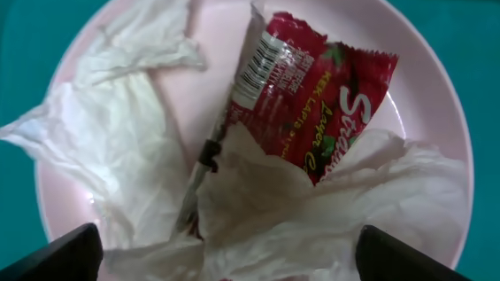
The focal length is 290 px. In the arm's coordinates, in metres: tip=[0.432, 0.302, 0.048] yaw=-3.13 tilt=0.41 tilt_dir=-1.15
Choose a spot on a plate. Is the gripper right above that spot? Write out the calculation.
Plate: pixel (345, 11)
Going straight down, the gripper lands at: (231, 229)
Gap right in the picture ≈ 0.041 m
Gap up in the picture ≈ 0.083 m
Picture right, in the arm's axes = (cos(yaw), sin(yaw)) = (cos(-3.13), sin(-3.13)) = (-1.000, -0.012)
Picture up, in the arm's axes = (-sin(yaw), cos(yaw)) = (0.012, -1.000)
Move = gap right × picture right + gap up × picture up = 0.041 × (-1.000, -0.012) + 0.083 × (0.012, -1.000) = (-0.040, -0.083) m
Goal = tip + move = (0.432, 0.302) + (-0.040, -0.083) = (0.392, 0.219) m
Distance to move = √((-0.040)² + (-0.083)²) = 0.092 m
Lined up (within 0.02 m)? 0.092 ≥ 0.02, so no
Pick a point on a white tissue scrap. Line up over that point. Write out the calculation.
White tissue scrap: pixel (97, 131)
Going straight down, the gripper lands at: (231, 229)
Gap right in the picture ≈ -0.073 m
Gap up in the picture ≈ 0.033 m
Picture right, in the arm's axes = (cos(yaw), sin(yaw)) = (cos(-3.13), sin(-3.13)) = (-1.000, -0.012)
Picture up, in the arm's axes = (-sin(yaw), cos(yaw)) = (0.012, -1.000)
Move = gap right × picture right + gap up × picture up = -0.073 × (-1.000, -0.012) + 0.033 × (0.012, -1.000) = (0.073, -0.032) m
Goal = tip + move = (0.432, 0.302) + (0.073, -0.032) = (0.505, 0.270) m
Distance to move = √(0.073² + (-0.032)²) = 0.080 m
Lined up before moving (within 0.02 m)? 0.080 ≥ 0.02, so no
